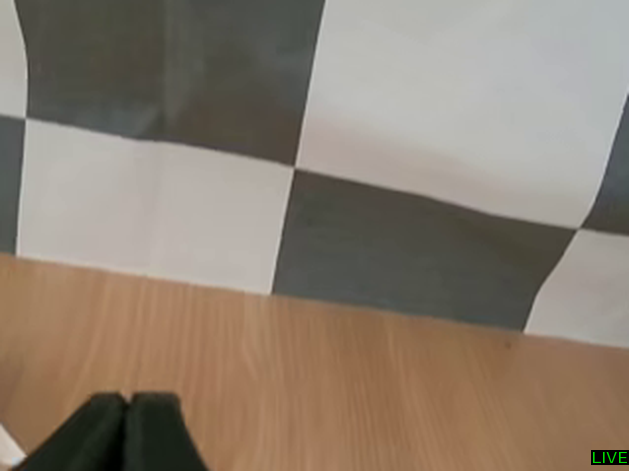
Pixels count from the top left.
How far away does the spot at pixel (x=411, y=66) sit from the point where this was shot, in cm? 38.5
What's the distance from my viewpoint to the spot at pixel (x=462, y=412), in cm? 41.4
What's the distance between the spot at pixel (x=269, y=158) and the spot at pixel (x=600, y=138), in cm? 17.1
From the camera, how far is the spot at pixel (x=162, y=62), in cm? 38.7
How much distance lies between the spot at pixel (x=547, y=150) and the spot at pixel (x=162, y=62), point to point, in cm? 20.4
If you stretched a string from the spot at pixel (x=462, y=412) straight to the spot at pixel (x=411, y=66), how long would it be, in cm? 18.2
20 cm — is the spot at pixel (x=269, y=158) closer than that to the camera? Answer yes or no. No.
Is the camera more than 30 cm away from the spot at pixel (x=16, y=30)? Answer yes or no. Yes.
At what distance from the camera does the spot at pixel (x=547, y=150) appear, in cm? 41.1
